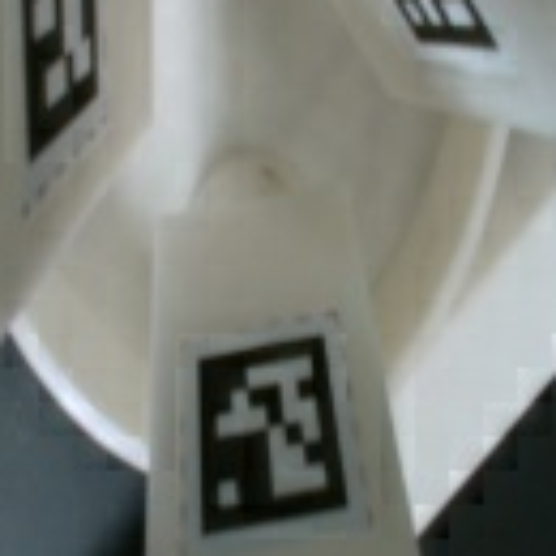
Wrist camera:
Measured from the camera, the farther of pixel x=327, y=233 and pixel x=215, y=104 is pixel x=215, y=104.
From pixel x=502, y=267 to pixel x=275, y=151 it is 2 inches.
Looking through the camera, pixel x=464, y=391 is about 5 inches away.
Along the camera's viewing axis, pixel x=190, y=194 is 6 inches out.
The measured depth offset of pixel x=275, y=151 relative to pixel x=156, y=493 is 3 inches.
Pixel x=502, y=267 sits 5 inches from the camera.
